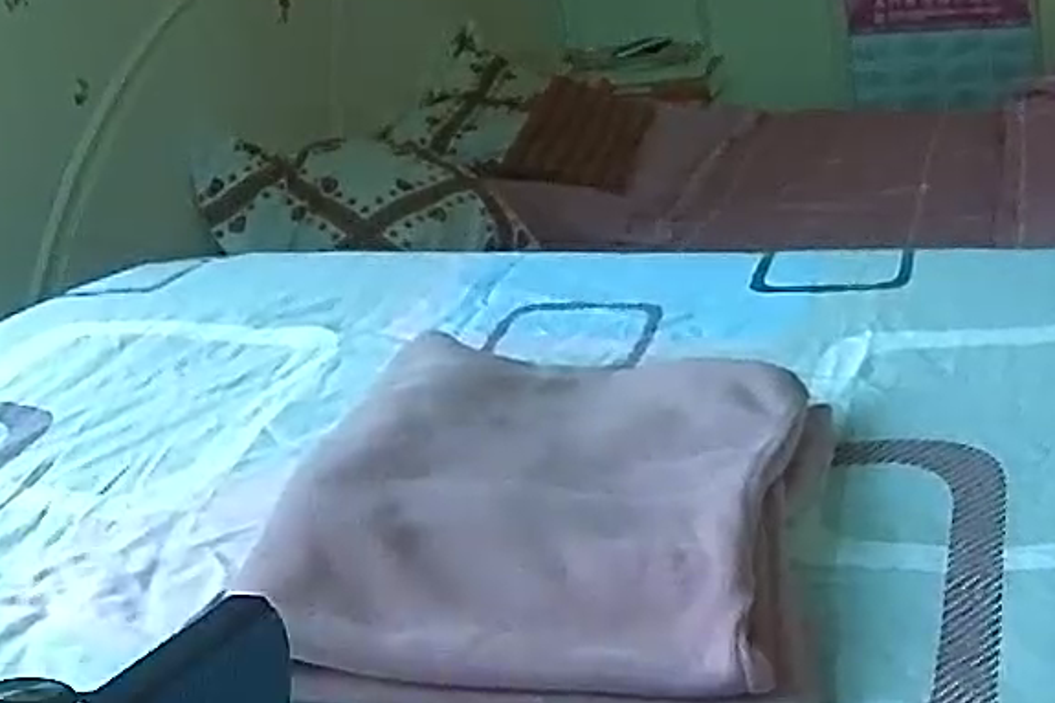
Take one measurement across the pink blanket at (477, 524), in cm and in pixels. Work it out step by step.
Actual span ≈ 22.1 cm
Edge pixels: (270, 517), (784, 536)
Apparent span = √((784 - 270)² + (536 - 517)²) = 514 px
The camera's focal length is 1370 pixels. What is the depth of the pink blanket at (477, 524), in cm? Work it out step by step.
Distance = focal length × actual span / apparent span = 1370 × 22.1 / 514 = 58.9 cm
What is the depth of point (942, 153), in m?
2.083
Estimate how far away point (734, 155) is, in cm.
219.2
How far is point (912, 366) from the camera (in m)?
0.771
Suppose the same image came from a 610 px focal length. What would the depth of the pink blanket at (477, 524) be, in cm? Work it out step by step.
Distance = focal length × actual span / apparent span = 610 × 22.1 / 514 = 26.2 cm
